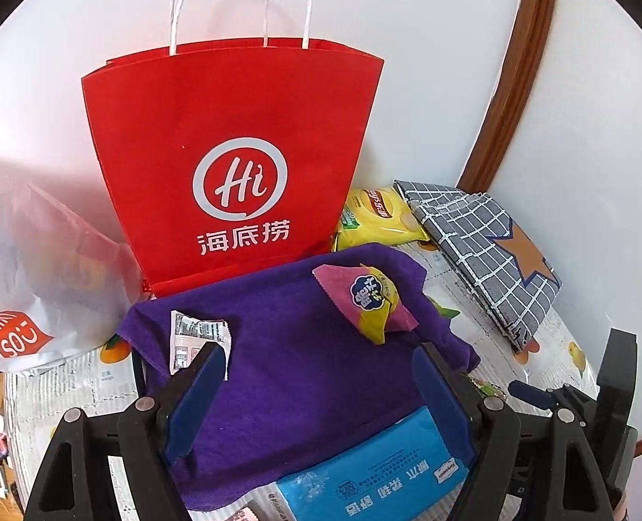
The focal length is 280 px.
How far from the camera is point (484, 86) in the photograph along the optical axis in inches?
16.73

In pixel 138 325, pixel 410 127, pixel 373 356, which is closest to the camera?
pixel 138 325

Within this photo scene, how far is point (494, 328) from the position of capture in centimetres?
35.3

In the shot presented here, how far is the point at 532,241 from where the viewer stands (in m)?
0.505

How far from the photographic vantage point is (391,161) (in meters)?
0.472

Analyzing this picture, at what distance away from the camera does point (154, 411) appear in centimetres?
6.3

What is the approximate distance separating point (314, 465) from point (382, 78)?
0.466 meters

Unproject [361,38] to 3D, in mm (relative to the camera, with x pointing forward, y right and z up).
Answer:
(281, 54, 292)

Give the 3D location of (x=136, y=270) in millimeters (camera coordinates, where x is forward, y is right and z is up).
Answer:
(292, -226, -10)

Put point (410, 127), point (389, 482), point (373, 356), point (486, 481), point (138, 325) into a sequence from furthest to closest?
point (410, 127) > point (373, 356) > point (138, 325) > point (389, 482) > point (486, 481)

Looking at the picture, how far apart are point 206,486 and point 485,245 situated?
543 mm

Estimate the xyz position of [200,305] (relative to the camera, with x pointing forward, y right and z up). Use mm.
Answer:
(287, -132, -49)

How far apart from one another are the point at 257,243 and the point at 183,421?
23.1cm

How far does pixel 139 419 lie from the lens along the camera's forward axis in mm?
58

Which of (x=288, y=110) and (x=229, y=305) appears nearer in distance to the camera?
(x=288, y=110)

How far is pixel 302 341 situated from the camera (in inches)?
11.79

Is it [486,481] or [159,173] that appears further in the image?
[159,173]

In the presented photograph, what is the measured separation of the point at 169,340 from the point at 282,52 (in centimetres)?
29.0

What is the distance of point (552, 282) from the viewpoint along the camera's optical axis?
0.412 metres

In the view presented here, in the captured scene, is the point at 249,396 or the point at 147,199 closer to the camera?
the point at 147,199

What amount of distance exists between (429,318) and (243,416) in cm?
23.2

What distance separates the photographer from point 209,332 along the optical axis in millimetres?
262

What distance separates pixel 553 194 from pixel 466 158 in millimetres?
227
